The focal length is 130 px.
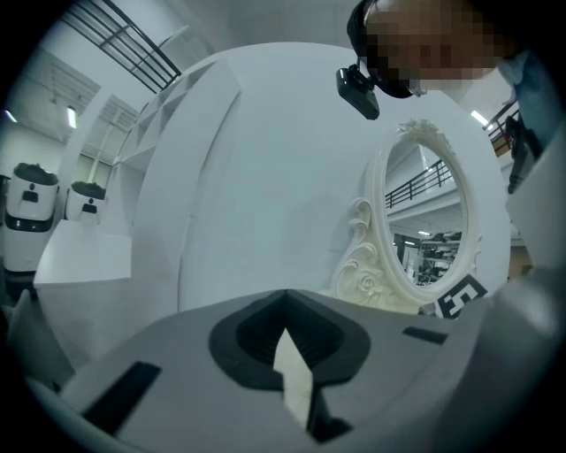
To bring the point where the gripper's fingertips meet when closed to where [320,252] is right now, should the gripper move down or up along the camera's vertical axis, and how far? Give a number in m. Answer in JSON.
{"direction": "down", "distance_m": 0.033}

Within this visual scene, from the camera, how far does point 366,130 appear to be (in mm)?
397

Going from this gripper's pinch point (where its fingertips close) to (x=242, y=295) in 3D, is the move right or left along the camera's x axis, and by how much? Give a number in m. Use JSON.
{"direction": "left", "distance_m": 0.155}

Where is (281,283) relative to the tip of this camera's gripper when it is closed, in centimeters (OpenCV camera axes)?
(-1.2, 14.0, 31.0)

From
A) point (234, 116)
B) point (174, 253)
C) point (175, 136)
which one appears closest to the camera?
point (175, 136)

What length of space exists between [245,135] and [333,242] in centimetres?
58.8

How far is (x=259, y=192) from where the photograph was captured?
1.570 feet

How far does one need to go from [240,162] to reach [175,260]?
0.524 meters

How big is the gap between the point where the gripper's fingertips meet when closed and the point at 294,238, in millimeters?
322

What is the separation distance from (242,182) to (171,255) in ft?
1.452

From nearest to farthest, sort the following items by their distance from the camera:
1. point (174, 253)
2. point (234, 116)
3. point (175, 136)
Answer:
1. point (175, 136)
2. point (174, 253)
3. point (234, 116)

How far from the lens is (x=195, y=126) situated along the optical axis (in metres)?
0.439

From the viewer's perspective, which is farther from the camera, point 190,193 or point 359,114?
point 190,193

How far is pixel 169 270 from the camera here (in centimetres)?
46.5

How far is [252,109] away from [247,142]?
233 millimetres

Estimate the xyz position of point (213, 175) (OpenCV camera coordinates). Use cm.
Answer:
(-31.3, -22.5, 54.1)

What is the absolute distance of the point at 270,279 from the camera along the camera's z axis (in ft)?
1.413

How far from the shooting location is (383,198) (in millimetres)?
320

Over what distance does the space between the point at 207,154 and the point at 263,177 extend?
13.97 inches

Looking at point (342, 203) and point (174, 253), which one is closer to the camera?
point (342, 203)

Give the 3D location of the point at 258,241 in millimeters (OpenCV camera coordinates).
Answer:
(-84, 58, 456)

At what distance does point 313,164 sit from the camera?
0.443 m

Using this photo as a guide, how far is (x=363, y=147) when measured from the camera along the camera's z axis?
1.324 feet

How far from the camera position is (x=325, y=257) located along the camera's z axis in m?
0.401

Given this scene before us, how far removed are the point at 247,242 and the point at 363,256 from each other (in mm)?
374

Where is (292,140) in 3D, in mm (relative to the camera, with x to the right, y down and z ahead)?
(37, -337, 473)

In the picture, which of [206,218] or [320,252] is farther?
[206,218]
